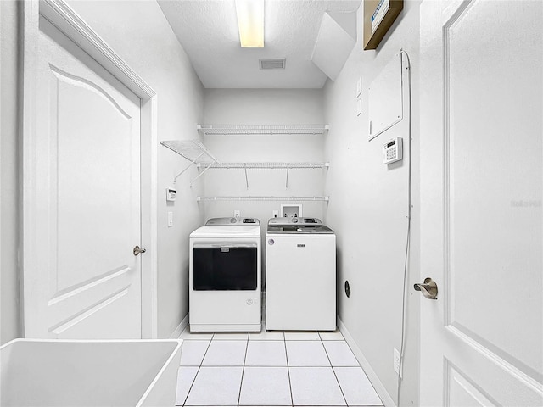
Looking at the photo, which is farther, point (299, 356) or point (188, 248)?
point (188, 248)

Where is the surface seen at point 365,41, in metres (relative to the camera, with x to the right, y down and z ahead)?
(0.58, -1.01, 1.66)

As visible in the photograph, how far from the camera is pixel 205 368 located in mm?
1896

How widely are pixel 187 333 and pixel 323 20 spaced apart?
2898 millimetres

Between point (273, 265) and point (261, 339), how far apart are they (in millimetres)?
636

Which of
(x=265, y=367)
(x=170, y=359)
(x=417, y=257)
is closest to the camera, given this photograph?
(x=170, y=359)

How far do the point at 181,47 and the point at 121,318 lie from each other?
223 cm

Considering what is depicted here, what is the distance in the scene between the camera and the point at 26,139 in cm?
79

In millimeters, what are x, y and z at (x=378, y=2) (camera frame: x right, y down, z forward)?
(583, -1091, 1447)

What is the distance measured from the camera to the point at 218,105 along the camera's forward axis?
129 inches

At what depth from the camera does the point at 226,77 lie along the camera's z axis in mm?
2994

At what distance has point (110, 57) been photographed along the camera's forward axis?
130 centimetres

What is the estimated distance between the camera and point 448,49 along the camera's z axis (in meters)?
0.80

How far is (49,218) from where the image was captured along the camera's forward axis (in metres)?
1.02

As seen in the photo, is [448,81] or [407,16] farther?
[407,16]

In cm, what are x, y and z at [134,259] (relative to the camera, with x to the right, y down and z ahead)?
(-86, 35, 168)

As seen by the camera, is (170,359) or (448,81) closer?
(170,359)

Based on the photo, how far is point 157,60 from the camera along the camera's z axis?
6.12ft

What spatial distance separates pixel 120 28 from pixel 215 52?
3.97ft

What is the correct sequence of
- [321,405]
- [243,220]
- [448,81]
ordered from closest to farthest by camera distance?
[448,81] < [321,405] < [243,220]

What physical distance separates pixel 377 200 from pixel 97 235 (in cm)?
155

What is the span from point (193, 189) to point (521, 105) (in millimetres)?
2612

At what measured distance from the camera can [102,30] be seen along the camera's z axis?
1.25m
